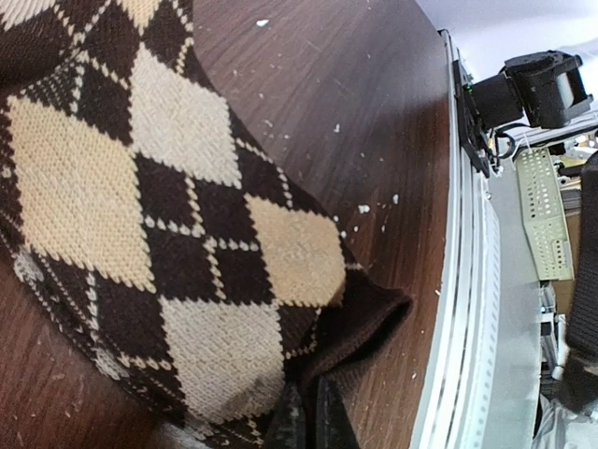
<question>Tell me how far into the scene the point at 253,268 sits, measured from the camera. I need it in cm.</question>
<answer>Approximately 8.9 cm.</answer>
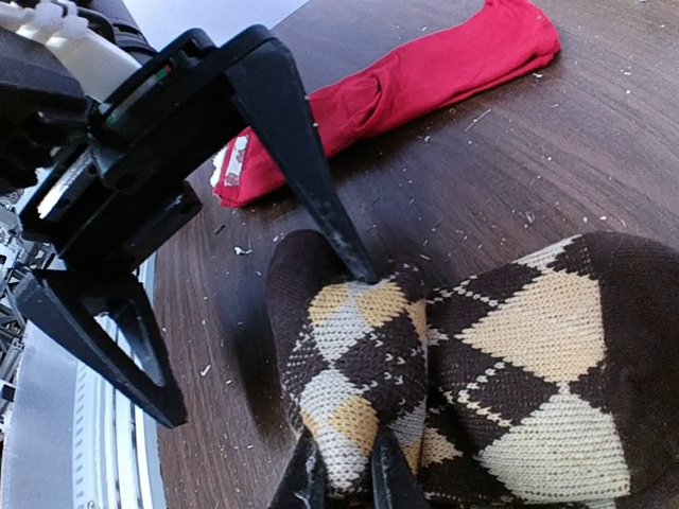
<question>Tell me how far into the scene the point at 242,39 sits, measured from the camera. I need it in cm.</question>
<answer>Approximately 9.3 cm.</answer>
